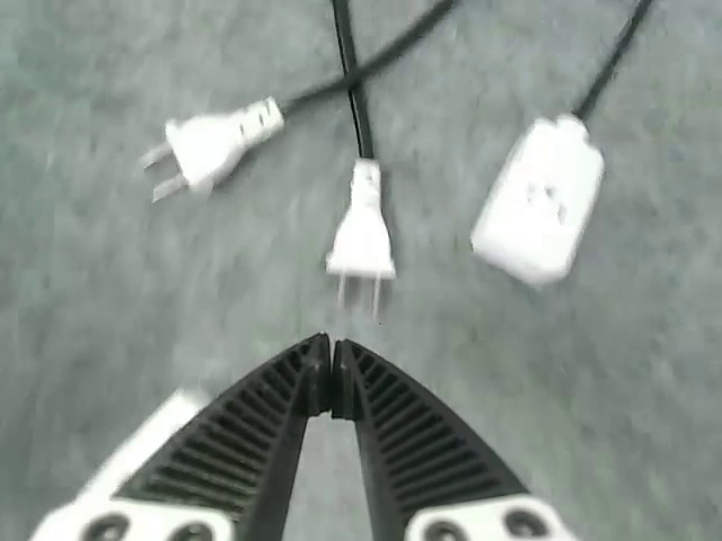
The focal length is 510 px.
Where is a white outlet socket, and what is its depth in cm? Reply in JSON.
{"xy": [539, 215], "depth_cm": 17.0}
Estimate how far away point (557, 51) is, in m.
0.199
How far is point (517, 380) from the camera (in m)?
0.192
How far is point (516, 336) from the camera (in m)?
0.192
